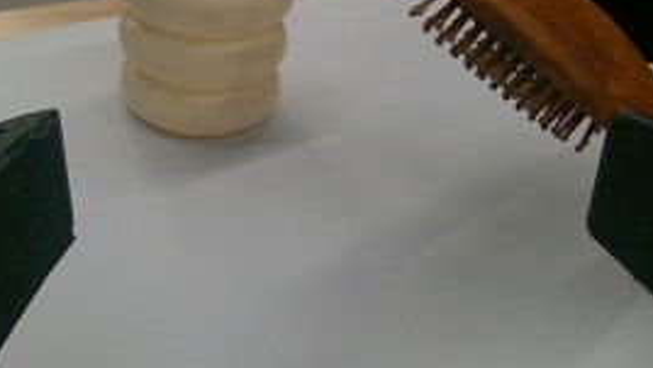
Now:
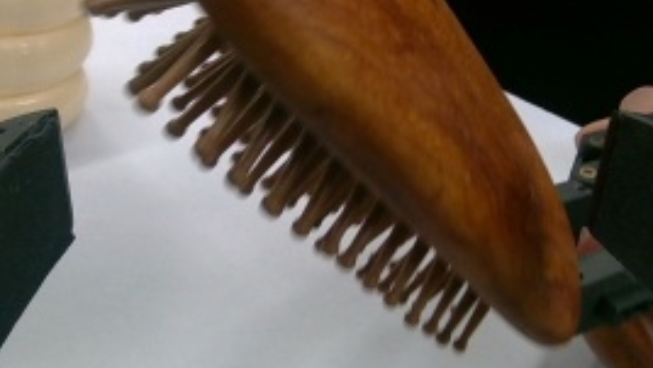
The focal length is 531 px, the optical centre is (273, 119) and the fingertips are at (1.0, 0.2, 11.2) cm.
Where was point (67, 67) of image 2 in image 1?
[269, 65]
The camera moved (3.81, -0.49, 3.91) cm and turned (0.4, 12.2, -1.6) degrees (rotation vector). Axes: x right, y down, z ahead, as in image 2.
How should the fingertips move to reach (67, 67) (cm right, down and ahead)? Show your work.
Same point in image 1: (269, 65)
Lens distortion: small
Corrected for the turn = (269, 65) rotated by (-0.4, -12.2, 1.6) degrees = (156, 66)
Disparity in x = 156 − 67 = 89 px
Pixels from centre = 156 − 273 = -117 px
Depth = (focal length × move right − pixels from centre × move ahead) / disparity = (531 × 3.81 − (-117) × 3.91) / 89 = (2023.11 − (-457.47)) / 89 = 2480.58 / 89 = 27.9 cm
Right of the camera = (x − centre x) × depth / focal length = (67 − 273) × 27.9 / 531 = -10.8 cm
Down from the camera = (y − centre y) × depth / focal length = (67 − 119) × 27.9 / 531 = -2.7 cm
From the fingertips = (right, down, depth) − fingertips = (-10.8, -2.7, 27.9) − (1.0, 0.2, 11.2) = (-11.8, -2.9, 16.7) cm
Would closing now pinch that exact spot? no
